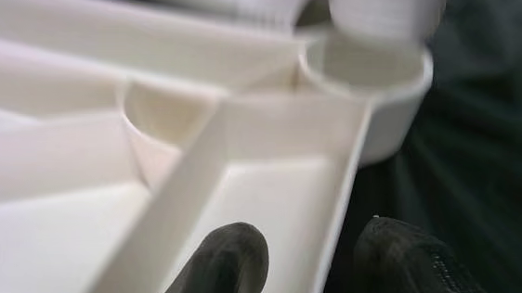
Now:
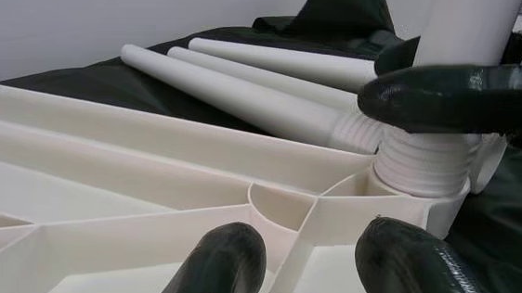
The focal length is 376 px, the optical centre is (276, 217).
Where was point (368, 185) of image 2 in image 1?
[297, 75]
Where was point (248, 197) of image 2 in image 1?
[134, 98]
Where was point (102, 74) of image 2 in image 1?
out of view
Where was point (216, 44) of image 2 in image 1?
out of view
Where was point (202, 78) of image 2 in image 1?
out of view
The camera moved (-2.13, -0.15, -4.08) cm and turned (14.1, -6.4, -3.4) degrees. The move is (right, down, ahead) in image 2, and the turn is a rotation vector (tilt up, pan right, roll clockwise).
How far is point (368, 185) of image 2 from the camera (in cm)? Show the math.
Match in image 1: (297, 75)
Lens distortion: small
With the camera's turn undone = (297, 75) rotated by (-14.1, 6.4, 3.4) degrees = (343, 175)
Disparity in x = 343 - 368 = -25 px
Pixels from centre = 343 - 276 = 67 px
Depth = (focal length * move right - pixels from centre * move ahead) / disparity = (376 * (-2.13) - 67 * (-4.08)) / (-25) = (-800.88 - (-273.36)) / (-25) = -527.52 / (-25) = 21.1 cm
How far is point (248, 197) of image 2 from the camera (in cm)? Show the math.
Match in image 1: (134, 98)
Lens distortion: small
With the camera's turn undone = (134, 98) rotated by (-14.1, 6.4, 3.4) degrees = (190, 190)
Disparity in x = 190 - 248 = -58 px
Pixels from centre = 190 - 276 = -86 px
Depth = (focal length * move right - pixels from centre * move ahead) / disparity = (376 * (-2.13) - (-86) * (-4.08)) / (-58) = (-800.88 - 350.88) / (-58) = -1151.76 / (-58) = 19.9 cm
